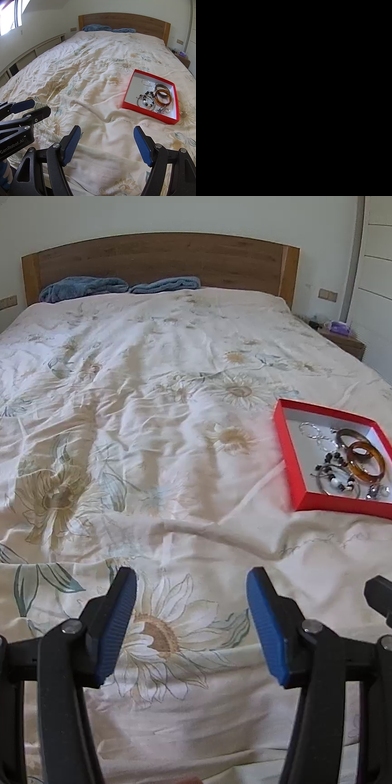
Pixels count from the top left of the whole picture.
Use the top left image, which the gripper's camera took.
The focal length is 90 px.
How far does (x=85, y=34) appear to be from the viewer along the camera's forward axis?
1265 mm

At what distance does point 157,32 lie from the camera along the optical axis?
116.3 centimetres

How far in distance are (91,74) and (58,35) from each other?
2022 mm

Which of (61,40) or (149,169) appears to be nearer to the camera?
(149,169)

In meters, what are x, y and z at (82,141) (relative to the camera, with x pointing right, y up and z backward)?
(-0.044, -0.111, -0.222)

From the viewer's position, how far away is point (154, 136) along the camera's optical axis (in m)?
0.202

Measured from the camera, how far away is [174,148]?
0.501 feet

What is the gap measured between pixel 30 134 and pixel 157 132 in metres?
0.287

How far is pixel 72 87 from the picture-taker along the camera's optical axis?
1.279 feet

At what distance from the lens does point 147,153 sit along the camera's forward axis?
0.063 metres

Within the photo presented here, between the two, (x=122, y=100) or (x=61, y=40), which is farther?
(x=61, y=40)

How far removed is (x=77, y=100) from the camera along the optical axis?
0.322m

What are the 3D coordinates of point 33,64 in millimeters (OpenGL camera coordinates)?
(-612, 315, -687)

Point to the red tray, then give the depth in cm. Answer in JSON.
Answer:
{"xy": [150, 115], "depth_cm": 25.2}

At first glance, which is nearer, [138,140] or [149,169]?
[138,140]

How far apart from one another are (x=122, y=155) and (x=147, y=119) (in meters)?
0.137

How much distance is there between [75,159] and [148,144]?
0.657ft

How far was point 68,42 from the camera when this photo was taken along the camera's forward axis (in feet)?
3.660
